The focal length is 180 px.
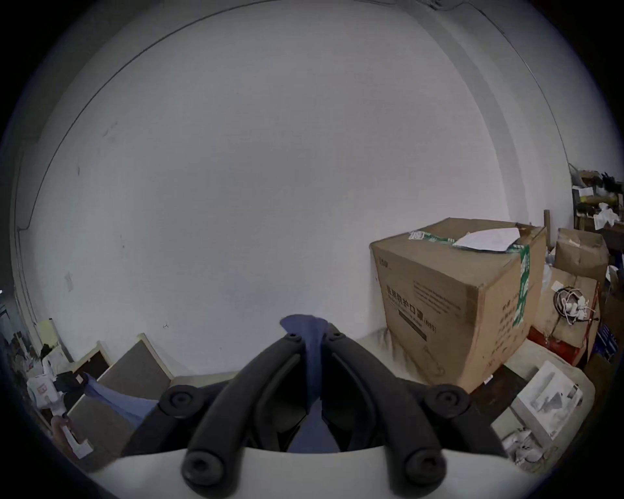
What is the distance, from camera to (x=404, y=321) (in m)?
0.66

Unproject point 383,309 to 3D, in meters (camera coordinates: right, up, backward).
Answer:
(0.391, -0.322, -0.921)

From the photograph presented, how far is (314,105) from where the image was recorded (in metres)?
0.71

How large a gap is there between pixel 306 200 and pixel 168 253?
0.74m

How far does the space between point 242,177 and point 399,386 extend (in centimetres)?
85.5

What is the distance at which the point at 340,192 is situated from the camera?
802 mm

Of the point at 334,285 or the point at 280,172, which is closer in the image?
the point at 280,172

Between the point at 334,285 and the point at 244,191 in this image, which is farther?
the point at 334,285

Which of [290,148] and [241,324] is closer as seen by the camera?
[290,148]

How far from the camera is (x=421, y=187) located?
0.84 meters

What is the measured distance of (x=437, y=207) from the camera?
34.09 inches

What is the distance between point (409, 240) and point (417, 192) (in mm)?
325

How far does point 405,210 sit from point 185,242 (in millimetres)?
1101

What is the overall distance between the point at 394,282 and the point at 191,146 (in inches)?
43.73

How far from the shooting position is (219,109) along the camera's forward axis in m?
0.66

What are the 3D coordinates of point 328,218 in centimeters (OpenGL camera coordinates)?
(7.2, 14.1, -81.7)

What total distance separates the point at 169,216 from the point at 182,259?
0.740ft

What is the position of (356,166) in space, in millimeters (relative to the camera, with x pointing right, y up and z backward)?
(206, 388, -787)

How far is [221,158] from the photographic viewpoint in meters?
0.71

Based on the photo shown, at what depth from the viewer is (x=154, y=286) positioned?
0.76 meters

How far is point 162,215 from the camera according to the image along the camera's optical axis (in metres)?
0.72
